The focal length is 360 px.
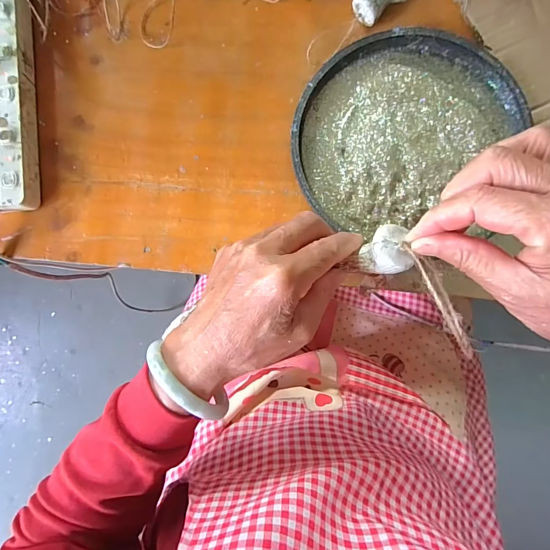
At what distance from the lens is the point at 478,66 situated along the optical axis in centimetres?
38.0

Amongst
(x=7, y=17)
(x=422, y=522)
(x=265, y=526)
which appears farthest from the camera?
(x=7, y=17)

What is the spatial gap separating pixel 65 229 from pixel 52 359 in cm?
76.6

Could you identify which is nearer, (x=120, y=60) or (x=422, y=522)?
(x=422, y=522)

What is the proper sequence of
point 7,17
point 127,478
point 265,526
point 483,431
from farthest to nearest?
point 483,431
point 7,17
point 127,478
point 265,526

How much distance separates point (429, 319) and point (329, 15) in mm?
392

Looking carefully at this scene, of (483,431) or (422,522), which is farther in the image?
(483,431)

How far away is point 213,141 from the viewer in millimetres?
377

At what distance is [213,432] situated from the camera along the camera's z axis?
370 mm

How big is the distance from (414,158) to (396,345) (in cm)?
24.5

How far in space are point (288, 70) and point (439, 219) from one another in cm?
27.0

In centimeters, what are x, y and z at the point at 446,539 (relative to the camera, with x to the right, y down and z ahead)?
(11.7, 18.2, 26.3)

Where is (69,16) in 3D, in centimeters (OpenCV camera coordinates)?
(-23.2, -29.2, 37.6)

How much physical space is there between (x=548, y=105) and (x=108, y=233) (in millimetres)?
478

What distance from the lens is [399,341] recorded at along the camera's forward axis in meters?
0.493

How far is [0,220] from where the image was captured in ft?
1.175

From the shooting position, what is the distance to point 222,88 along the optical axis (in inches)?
14.93

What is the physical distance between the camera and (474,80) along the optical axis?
1.256ft

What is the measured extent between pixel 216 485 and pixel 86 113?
15.27 inches

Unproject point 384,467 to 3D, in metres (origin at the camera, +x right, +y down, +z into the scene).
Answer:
(0.082, 0.146, 0.284)

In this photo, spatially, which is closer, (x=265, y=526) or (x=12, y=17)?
(x=265, y=526)

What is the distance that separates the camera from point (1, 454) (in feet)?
3.204

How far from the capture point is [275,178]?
14.94 inches
